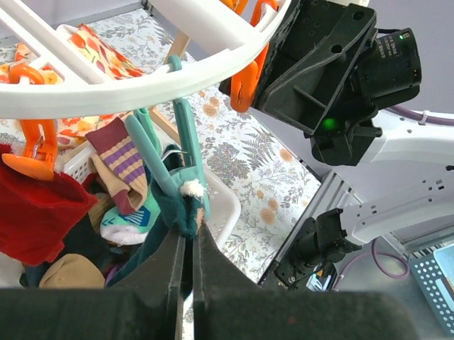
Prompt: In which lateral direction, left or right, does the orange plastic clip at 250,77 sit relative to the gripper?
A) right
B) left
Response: A)

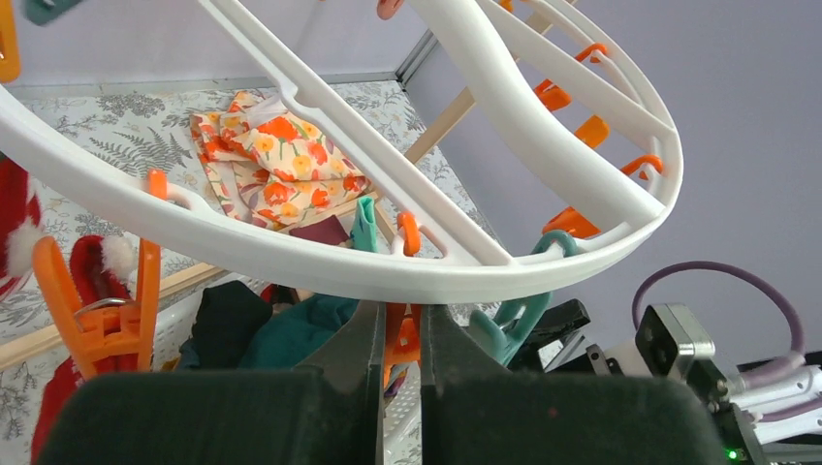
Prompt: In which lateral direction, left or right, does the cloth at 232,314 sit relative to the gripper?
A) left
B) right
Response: A)

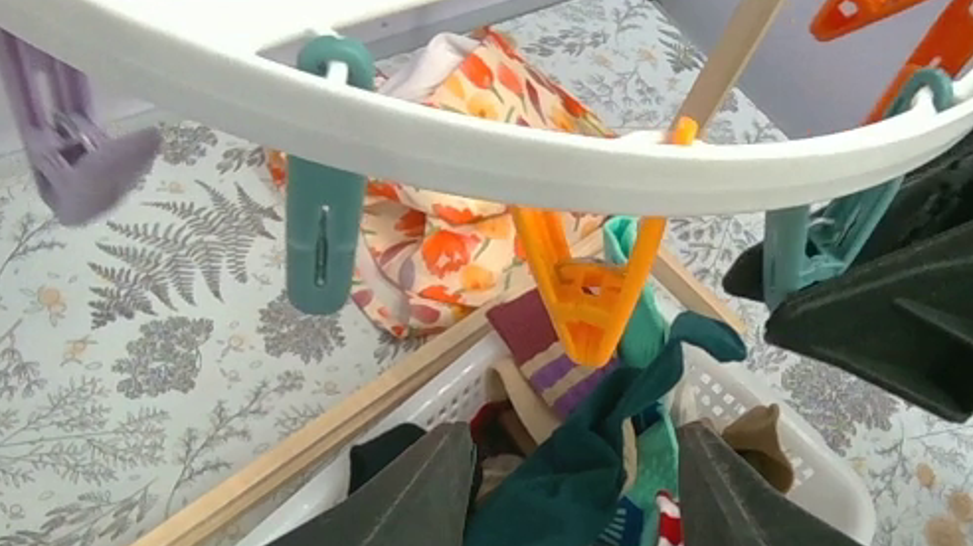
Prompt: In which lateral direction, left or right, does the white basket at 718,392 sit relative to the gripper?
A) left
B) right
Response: B)

